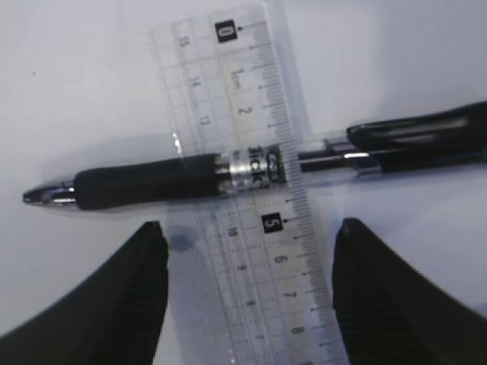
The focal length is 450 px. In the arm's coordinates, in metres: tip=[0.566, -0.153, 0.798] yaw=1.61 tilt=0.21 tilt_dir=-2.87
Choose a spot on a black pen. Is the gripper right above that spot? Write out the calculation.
Black pen: pixel (258, 167)
Spot straight below the gripper: (246, 232)
Offset right in the picture ≈ 0.003 m
Offset up in the picture ≈ 0.019 m
Picture right, in the arm's axes = (cos(yaw), sin(yaw)) = (cos(1.61), sin(1.61)) = (-0.039, 0.999)
Picture up, in the arm's axes = (-sin(yaw), cos(yaw)) = (-0.999, -0.039)
Move = offset right · picture right + offset up · picture up = 0.003 · (-0.039, 0.999) + 0.019 · (-0.999, -0.039) = (-0.019, 0.002) m
New position = tip + move = (0.566, -0.153) + (-0.019, 0.002) = (0.547, -0.151) m
Distance to move = √((-0.019)² + 0.002²) = 0.019 m
Lined up (within 0.02 m)? 0.019 < 0.02, so yes
